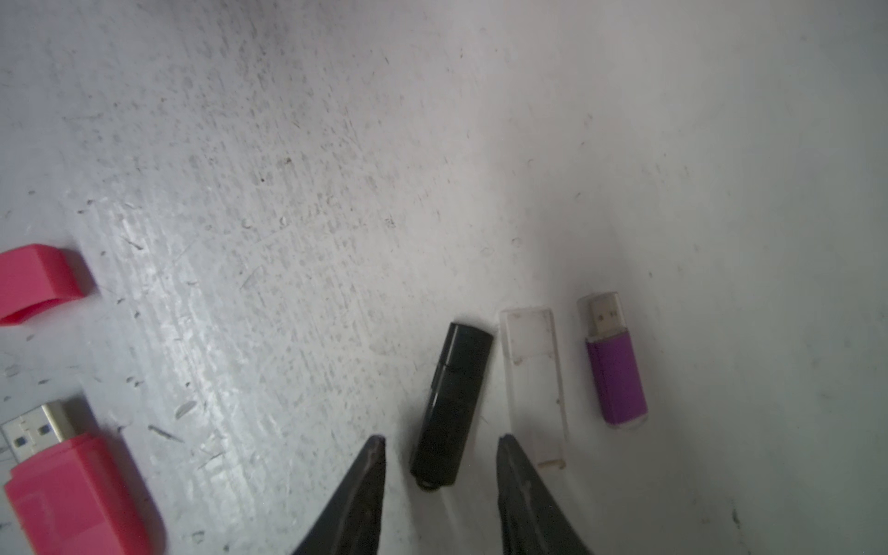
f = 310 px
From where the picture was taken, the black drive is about 10.8 centimetres away.
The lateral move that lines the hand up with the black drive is 0.3 centimetres to the right.
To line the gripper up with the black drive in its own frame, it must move 0.2 centimetres up.
